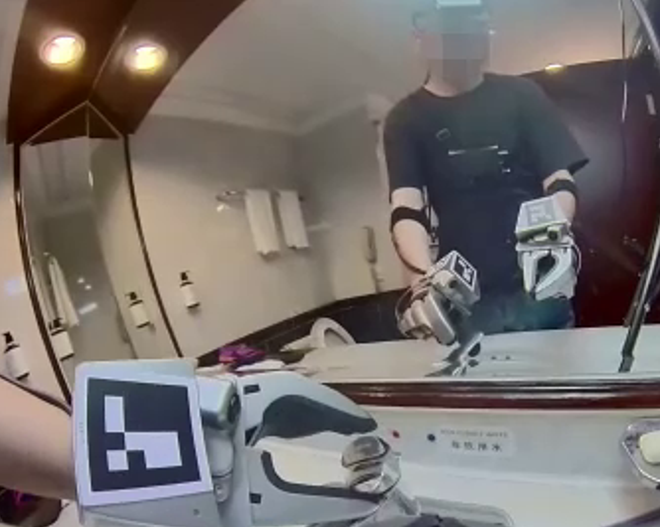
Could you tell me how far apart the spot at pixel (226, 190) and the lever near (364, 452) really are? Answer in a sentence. The estimated distance from the lever near (364, 452) to the spot at pixel (226, 190) is 5.8 ft.
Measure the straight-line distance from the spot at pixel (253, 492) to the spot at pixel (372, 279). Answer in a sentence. A string stretched from the spot at pixel (253, 492) to the spot at pixel (372, 279) would measure 6.3 ft.
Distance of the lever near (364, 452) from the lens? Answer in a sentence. The distance from the camera to the lever near (364, 452) is 0.8 ft.
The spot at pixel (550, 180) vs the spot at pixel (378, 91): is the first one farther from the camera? No
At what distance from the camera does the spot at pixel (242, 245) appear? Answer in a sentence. In this image, the depth of the spot at pixel (242, 245) is roughly 5.8 ft.
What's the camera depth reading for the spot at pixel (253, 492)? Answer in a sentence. The camera sees the spot at pixel (253, 492) at a depth of 0.5 ft.
